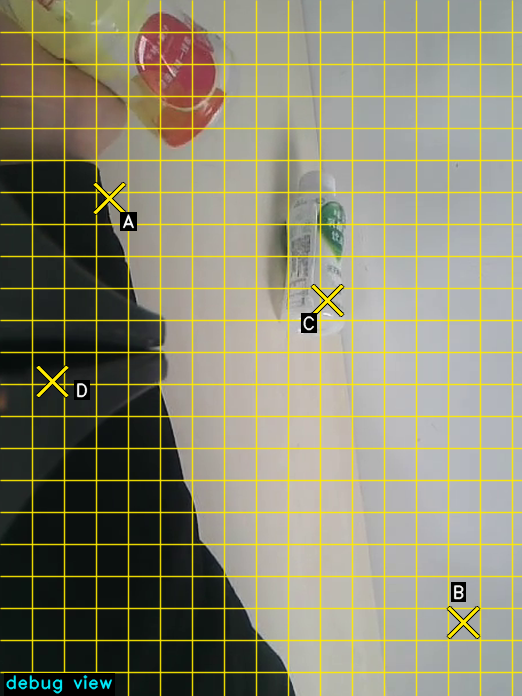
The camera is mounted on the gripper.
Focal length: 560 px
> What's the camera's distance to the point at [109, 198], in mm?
394
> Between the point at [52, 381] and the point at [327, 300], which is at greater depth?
point at [327, 300]
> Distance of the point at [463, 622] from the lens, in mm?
610
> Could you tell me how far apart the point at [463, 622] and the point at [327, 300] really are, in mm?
380
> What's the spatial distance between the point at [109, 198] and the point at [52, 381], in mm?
344
